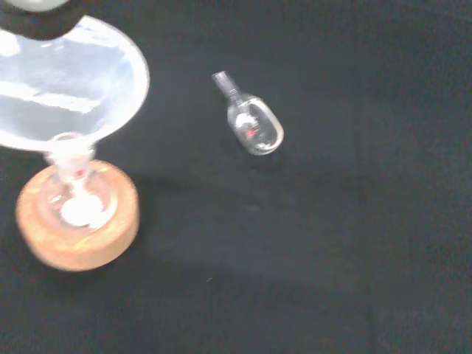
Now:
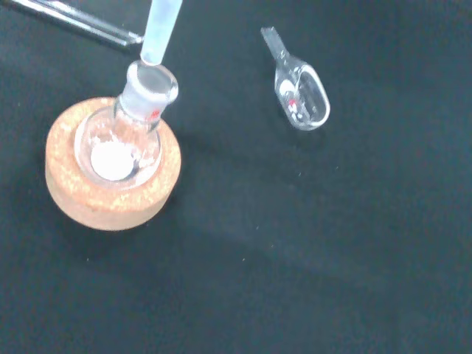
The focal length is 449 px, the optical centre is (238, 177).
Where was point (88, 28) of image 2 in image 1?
[60, 103]
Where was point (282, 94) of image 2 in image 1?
[239, 126]
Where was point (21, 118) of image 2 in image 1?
[5, 188]
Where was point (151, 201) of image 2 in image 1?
[110, 240]
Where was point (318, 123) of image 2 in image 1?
[273, 146]
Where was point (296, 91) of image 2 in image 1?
[251, 120]
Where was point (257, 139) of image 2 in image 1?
[217, 170]
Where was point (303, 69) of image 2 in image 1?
[250, 102]
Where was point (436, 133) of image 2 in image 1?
[401, 133]
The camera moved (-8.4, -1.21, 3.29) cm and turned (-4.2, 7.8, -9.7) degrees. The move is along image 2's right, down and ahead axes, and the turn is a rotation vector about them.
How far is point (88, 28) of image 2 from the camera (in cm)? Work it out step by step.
In image 1: (60, 103)
Lens distortion: small
Without the rotation = (60, 103) rotated by (4.2, -7.8, 9.7) degrees = (1, 26)
Disparity in x = 1 - 88 = -87 px
Pixels from centre = 1 - 238 = -237 px
Depth = (focal length * move right - pixels from centre * move ahead) / disparity = (449 * (-8.4) - (-237) * 3.29) / (-87) = (-3771.6 - (-779.73)) / (-87) = -2991.87 / (-87) = 34.4 cm
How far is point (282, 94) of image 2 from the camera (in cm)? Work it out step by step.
In image 1: (239, 126)
Lens distortion: small
Without the rotation = (239, 126) rotated by (4.2, -7.8, 9.7) degrees = (189, 88)
Disparity in x = 189 - 282 = -93 px
Pixels from centre = 189 - 238 = -49 px
Depth = (focal length * move right - pixels from centre * move ahead) / disparity = (449 * (-8.4) - (-49) * 3.29) / (-93) = (-3771.6 - (-161.21)) / (-93) = -3610.39 / (-93) = 38.8 cm
